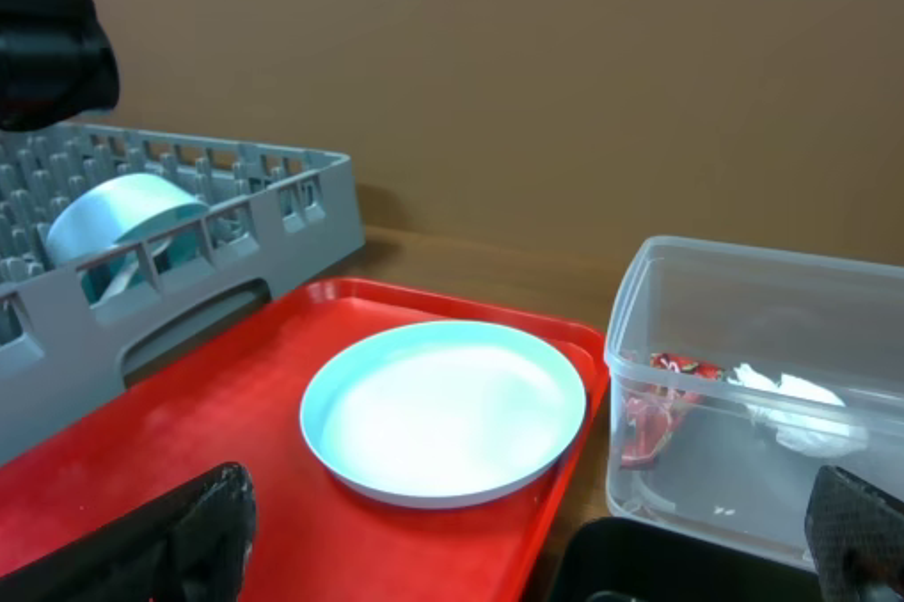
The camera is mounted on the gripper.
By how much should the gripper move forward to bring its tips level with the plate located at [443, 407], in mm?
About 252 mm.
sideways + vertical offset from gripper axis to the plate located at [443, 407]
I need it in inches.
Left by 2.4 in; down by 6.8 in.
